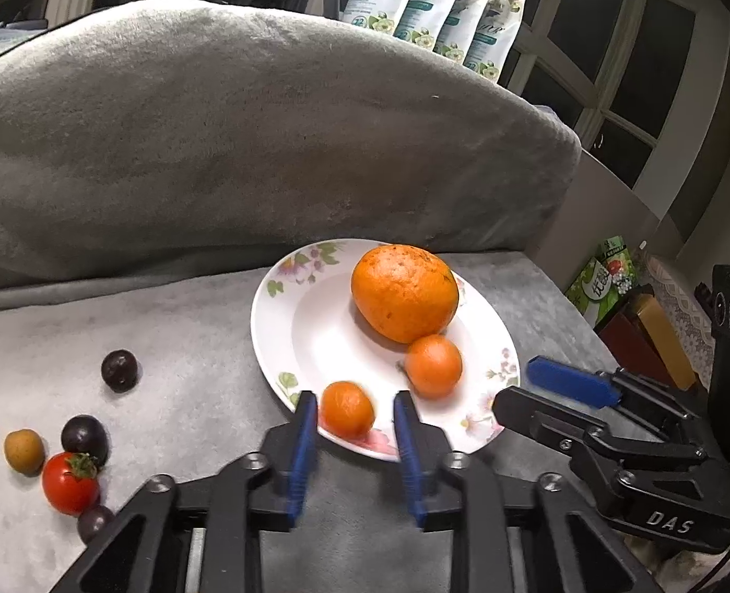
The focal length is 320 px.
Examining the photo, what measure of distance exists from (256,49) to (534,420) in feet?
0.763

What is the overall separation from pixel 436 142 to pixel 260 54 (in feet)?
0.514

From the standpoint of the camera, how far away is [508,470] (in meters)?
0.171

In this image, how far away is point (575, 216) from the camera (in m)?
0.463

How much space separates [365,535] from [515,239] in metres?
0.380

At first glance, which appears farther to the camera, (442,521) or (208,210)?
(208,210)

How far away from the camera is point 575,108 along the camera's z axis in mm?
1286

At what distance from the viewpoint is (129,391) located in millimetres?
142

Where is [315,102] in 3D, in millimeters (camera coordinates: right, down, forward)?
(-30, -122, 173)

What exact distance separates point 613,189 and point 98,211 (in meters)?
0.739

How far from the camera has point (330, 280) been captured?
23.6 cm

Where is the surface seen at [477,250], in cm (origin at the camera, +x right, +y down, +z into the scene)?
(13.5, -5.7, 36.7)

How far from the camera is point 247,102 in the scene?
0.495 ft

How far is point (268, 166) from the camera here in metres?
0.187

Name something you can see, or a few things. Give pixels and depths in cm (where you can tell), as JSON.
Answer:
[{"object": "tomato", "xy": [70, 483]}, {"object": "floral plate", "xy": [279, 336], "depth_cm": 17.8}, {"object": "small tangerine", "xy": [348, 408], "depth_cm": 13.5}]

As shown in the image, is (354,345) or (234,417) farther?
(354,345)

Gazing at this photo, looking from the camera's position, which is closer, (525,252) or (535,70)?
(525,252)

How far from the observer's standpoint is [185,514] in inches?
2.25
